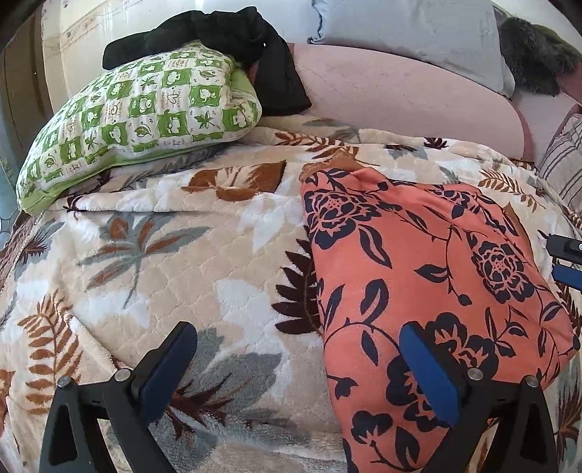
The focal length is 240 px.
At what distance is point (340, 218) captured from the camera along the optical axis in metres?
0.182

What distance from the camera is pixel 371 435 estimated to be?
0.267 feet

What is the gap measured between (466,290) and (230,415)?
181mm

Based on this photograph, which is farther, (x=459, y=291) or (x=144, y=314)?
(x=144, y=314)

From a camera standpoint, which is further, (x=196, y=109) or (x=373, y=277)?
(x=196, y=109)

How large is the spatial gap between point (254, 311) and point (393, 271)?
0.357 feet

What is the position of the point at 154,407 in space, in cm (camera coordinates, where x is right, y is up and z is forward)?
(-4.8, -5.8, 5.7)

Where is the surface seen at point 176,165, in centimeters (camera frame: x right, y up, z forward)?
(-18.5, 11.8, 34.6)

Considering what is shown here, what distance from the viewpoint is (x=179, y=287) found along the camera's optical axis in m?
0.193

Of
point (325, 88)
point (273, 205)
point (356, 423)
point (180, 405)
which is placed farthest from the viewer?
point (325, 88)

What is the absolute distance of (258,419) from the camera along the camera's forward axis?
0.399 feet

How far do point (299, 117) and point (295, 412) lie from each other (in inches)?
17.09

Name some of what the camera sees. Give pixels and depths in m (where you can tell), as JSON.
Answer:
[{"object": "grey pillow", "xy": [414, 25]}, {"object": "pink cushion", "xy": [407, 95], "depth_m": 0.383}, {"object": "leaf-patterned blanket", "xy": [179, 267], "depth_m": 0.209}, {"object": "green checked pillow", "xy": [140, 115], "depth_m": 0.262}, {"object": "black garment", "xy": [227, 40]}, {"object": "striped pillow", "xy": [574, 169]}]

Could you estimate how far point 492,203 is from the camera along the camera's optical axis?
8.21 inches

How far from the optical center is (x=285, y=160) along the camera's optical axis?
1.152ft

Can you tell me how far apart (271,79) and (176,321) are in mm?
418

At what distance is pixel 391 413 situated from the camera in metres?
0.085

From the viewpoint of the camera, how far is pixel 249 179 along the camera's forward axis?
29.0 cm
